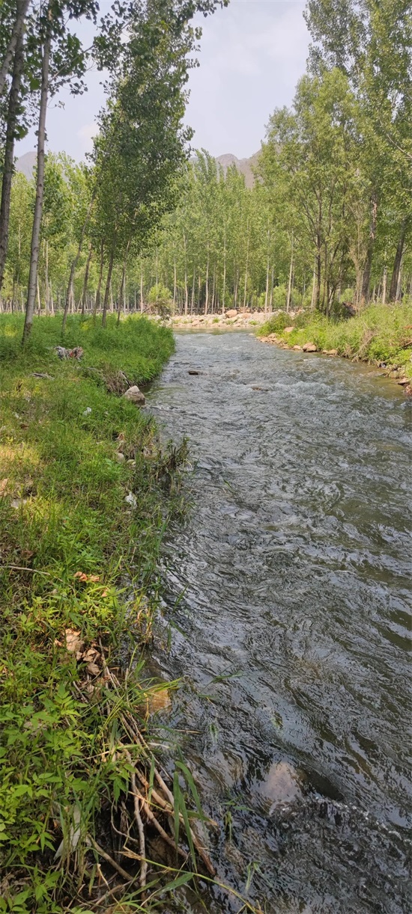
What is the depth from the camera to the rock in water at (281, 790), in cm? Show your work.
Opposite edges: (272, 764), (287, 805)
Physical size parallel to the image plane ≈ 27.0 cm
Size in the image = √((287 - 272)² + (805 - 764)²) = 44 px
Focal length ≈ 440 px
Depth = focal length · physical size / size in the image = 440 · 27.0 / 44 = 270.0 cm
